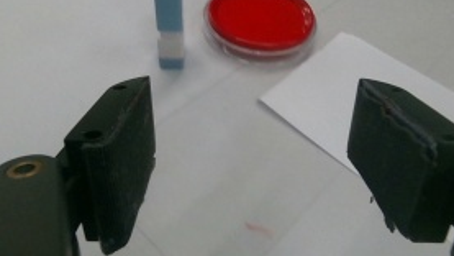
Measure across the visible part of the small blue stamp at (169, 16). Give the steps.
Real size ≈ 1.4 cm
Endpoints: (156, 17), (183, 16)
Apparent size = √((183 − 156)² + (17 − 16)²) = 27 px
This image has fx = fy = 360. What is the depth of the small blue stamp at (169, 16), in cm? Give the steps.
Distance = focal length × real size ÷ apparent size = 360 × 1.4 ÷ 27 = 18.7 cm
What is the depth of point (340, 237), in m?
0.17
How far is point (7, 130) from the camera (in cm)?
19.2
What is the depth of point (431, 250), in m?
0.17
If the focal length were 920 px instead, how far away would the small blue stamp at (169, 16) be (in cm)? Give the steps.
Distance = focal length × real size ÷ apparent size = 920 × 1.4 ÷ 27 = 47.7 cm
